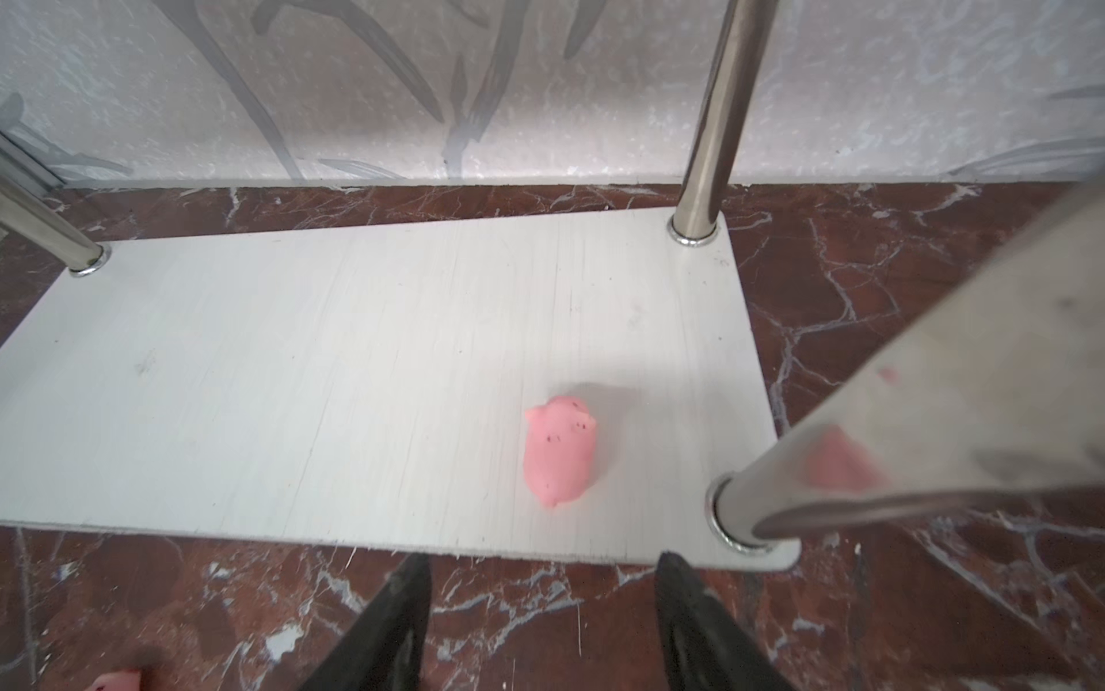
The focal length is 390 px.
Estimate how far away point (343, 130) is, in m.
0.42
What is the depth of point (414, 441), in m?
0.20
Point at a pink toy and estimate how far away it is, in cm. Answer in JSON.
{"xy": [558, 459], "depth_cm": 16.5}
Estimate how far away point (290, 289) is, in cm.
26.8
